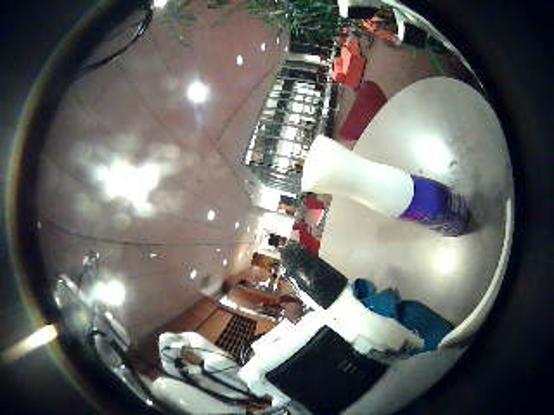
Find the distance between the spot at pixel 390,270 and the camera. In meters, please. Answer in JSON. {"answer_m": 0.22}
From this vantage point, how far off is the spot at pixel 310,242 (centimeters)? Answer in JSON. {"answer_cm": 169}
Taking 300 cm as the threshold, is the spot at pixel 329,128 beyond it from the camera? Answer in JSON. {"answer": true}
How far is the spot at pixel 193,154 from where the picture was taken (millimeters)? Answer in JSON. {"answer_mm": 2412}
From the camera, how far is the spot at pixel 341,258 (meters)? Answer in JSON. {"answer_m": 0.48}
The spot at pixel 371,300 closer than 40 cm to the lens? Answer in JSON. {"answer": true}
